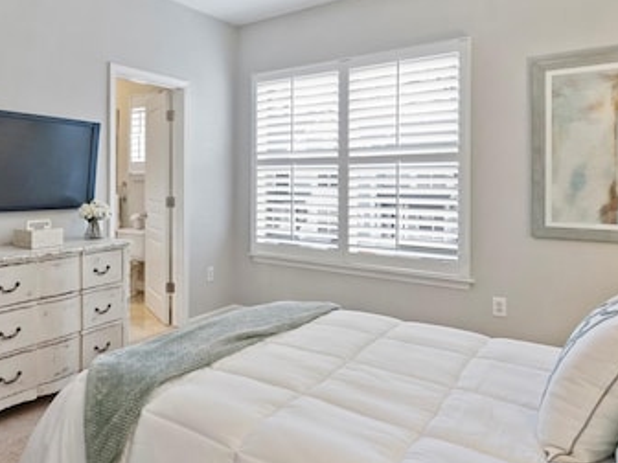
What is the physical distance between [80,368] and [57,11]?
2315 millimetres

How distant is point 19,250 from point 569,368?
2.60 meters

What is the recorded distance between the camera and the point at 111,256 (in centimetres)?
311

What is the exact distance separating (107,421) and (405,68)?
3.26 m

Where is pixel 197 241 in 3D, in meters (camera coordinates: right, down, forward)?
(-1.01, 0.08, 4.42)

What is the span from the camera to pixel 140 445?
1.48 meters

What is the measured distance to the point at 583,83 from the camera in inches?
134

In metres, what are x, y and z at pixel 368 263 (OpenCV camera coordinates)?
(0.43, 0.23, 4.19)

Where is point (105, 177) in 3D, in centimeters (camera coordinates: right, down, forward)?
(-148, -39, 346)

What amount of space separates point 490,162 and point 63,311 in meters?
2.95

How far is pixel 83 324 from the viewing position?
9.73 feet

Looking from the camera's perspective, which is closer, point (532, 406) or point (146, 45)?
point (532, 406)

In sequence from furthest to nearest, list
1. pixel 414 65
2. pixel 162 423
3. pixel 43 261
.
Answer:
1. pixel 414 65
2. pixel 43 261
3. pixel 162 423

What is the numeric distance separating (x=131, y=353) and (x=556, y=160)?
290cm

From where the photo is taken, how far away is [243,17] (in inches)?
174

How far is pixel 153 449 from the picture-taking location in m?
1.46

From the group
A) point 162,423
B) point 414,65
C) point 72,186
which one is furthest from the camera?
point 414,65

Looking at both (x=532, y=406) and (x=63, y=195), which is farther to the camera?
(x=63, y=195)

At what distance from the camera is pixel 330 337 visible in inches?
85.9

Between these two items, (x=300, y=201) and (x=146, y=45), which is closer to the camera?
(x=146, y=45)

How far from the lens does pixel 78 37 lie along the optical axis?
316 cm

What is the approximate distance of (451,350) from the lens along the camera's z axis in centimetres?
214

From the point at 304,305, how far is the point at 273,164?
2.26 metres
